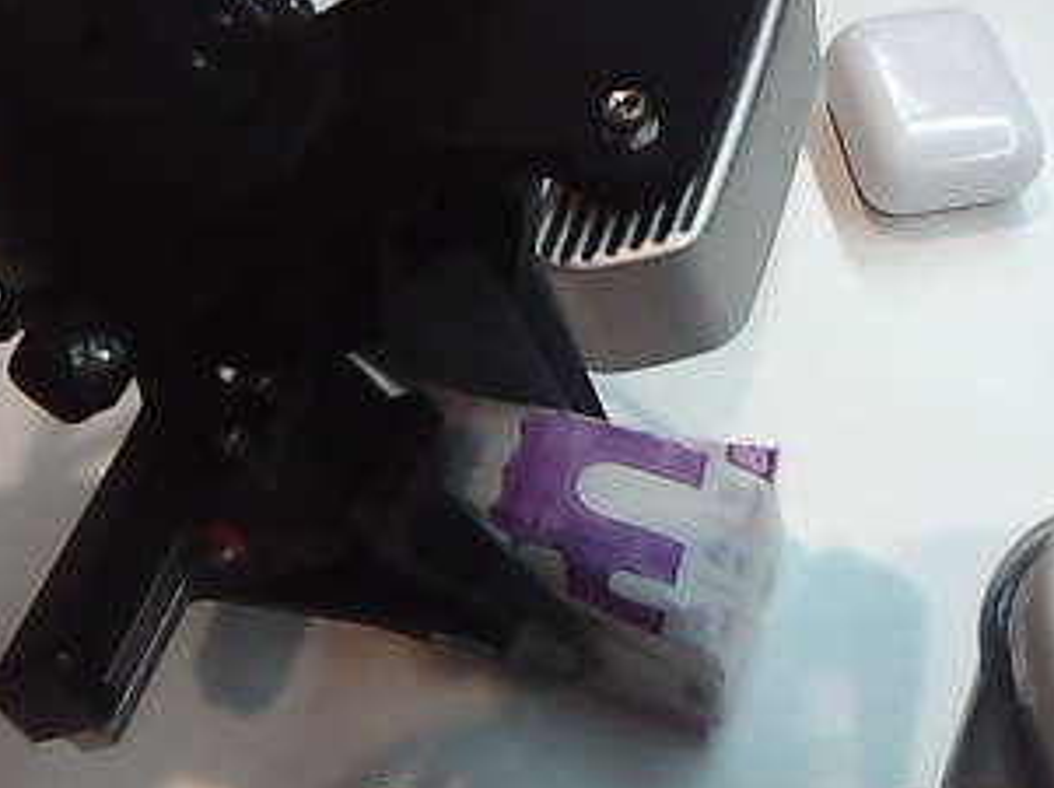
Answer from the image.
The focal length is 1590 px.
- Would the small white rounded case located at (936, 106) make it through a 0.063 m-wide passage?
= yes
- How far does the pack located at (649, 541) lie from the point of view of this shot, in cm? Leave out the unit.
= 26.5
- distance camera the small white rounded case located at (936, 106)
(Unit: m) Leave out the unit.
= 0.369
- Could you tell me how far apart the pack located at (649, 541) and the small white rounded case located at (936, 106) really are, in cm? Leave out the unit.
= 16.1
